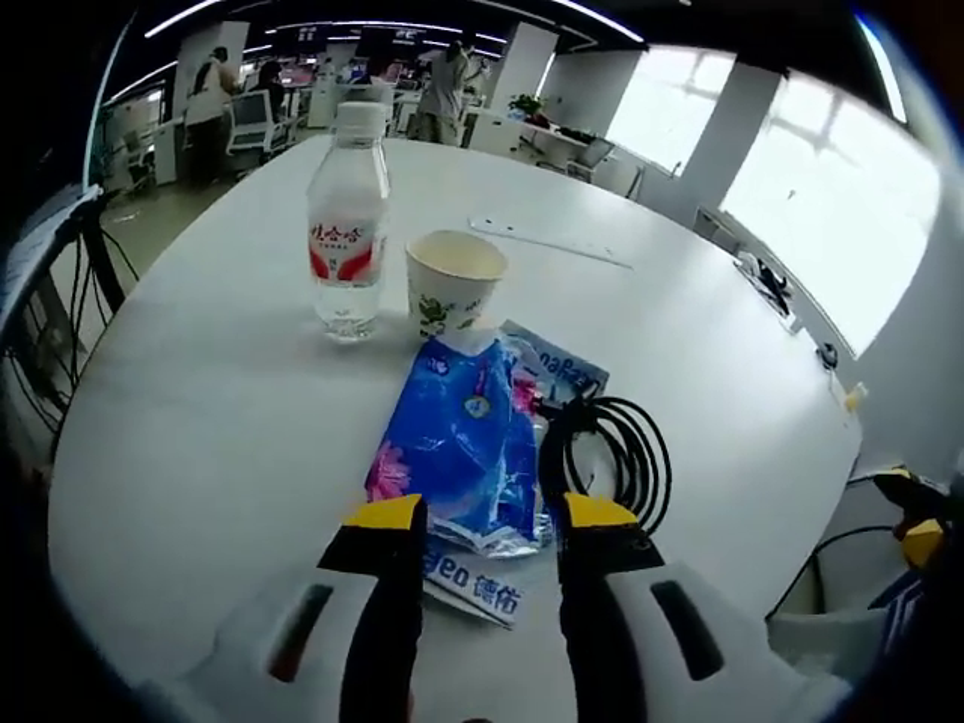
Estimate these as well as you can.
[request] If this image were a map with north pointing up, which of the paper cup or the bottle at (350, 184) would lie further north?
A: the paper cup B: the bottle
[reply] B
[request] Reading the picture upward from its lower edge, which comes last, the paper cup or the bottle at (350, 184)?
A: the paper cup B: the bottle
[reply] B
